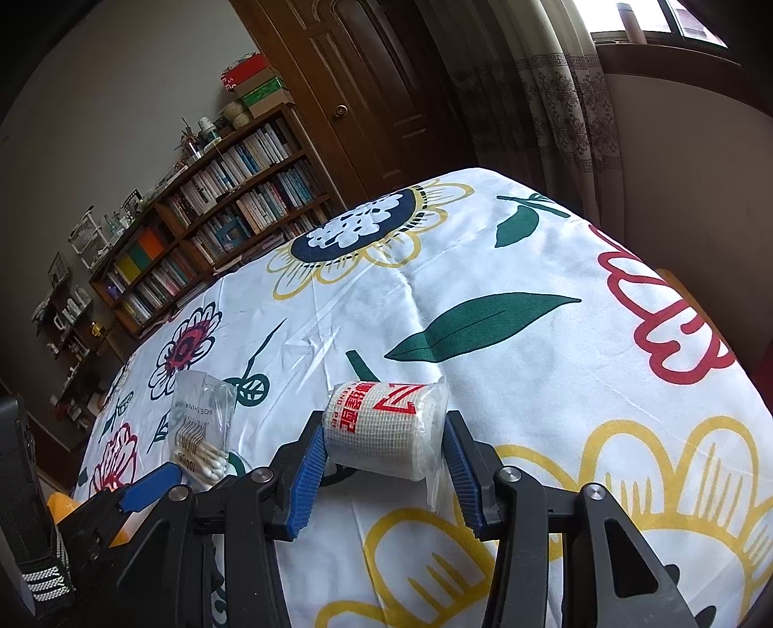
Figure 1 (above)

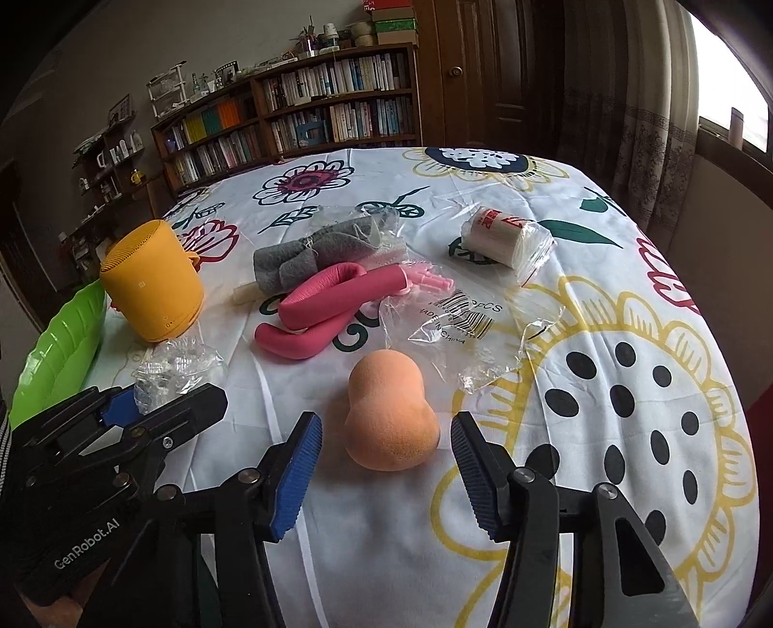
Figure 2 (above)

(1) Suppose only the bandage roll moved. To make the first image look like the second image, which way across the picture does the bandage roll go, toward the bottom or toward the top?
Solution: toward the top
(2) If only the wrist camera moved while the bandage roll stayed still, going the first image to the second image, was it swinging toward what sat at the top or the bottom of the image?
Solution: the bottom
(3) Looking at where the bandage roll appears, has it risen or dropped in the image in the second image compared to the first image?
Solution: risen
